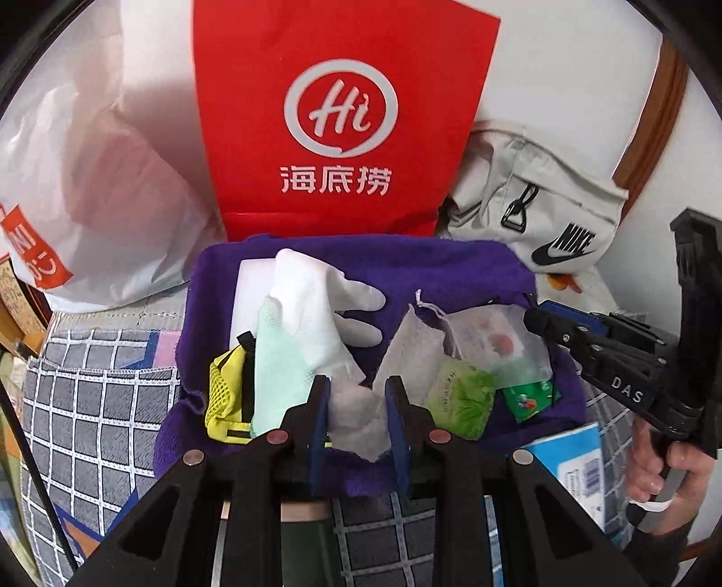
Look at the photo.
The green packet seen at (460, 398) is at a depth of 194 millimetres.
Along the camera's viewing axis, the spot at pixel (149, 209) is 171 millimetres out.
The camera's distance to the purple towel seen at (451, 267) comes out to 291 millimetres.
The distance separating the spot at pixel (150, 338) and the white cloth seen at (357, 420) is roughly 214 millimetres.
